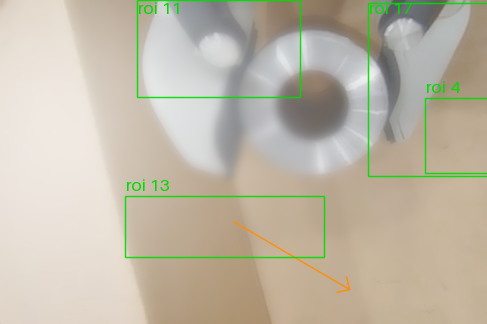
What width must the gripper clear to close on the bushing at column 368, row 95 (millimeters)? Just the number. 41
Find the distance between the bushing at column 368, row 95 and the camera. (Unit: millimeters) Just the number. 107
